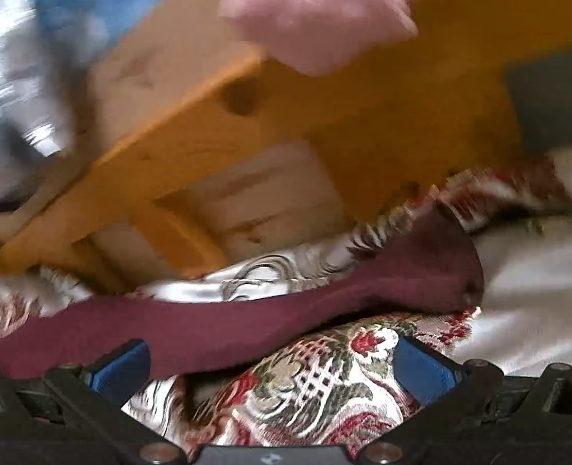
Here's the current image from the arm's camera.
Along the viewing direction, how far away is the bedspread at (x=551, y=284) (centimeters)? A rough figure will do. It's roughly 13 cm from the lens.
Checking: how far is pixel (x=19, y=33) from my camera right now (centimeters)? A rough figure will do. 20 cm, roughly.
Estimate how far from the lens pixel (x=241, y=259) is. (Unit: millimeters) It's 374 mm away.
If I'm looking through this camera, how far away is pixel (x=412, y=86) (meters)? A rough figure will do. Roughly 0.17 m.
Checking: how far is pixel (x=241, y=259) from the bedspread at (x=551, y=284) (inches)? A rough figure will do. That's roughly 11 in.
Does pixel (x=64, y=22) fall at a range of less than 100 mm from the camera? no
